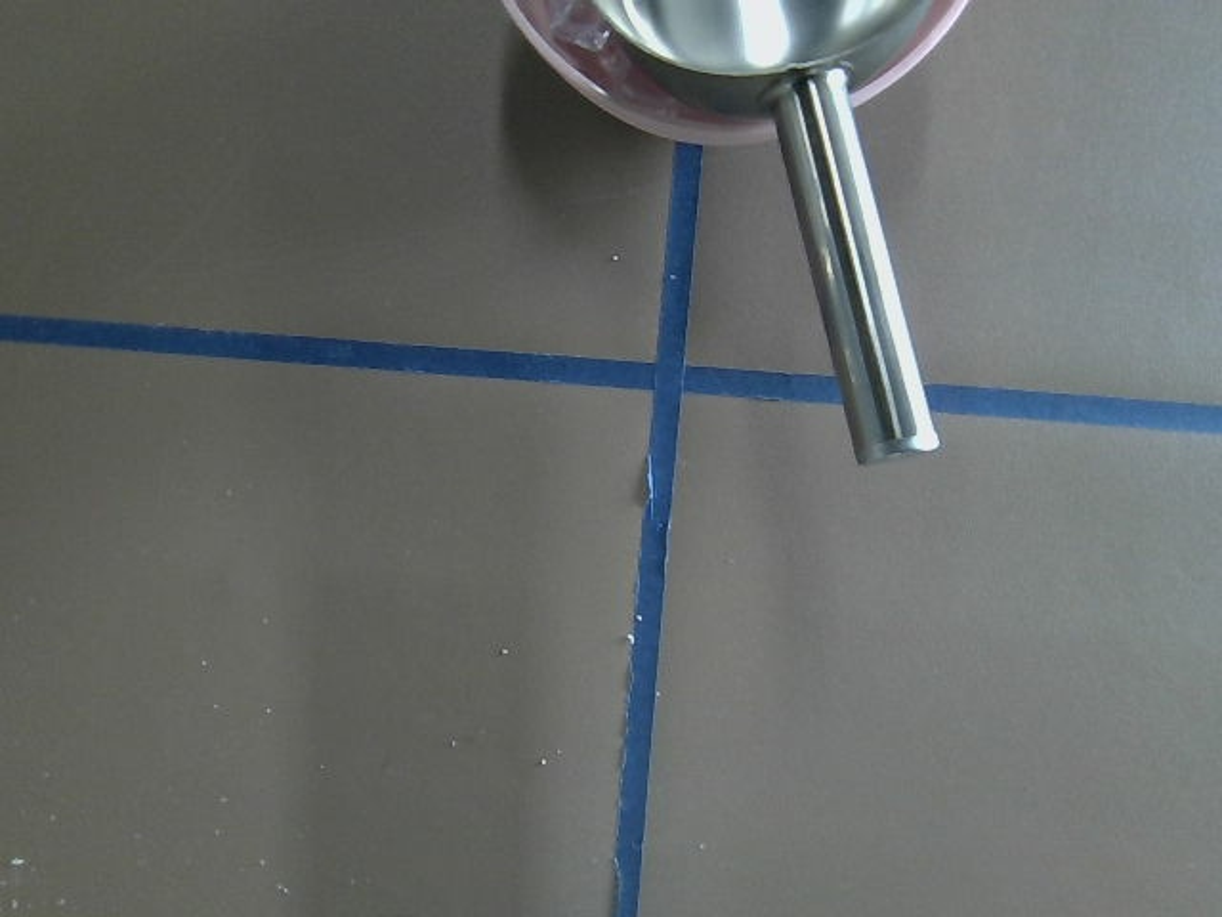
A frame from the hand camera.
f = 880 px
What's the depth to the ladle handle? about 21.2 centimetres
Q: distance between the ladle handle near <829, 180> and the metal scoop near <787, 58>? about 3.8 centimetres
Would you mind estimating how wide the ladle handle is? about 1.8 centimetres
please estimate depth for the metal scoop about 22.5 centimetres
Give me the longest visible dimension of the ladle handle. about 9.5 centimetres
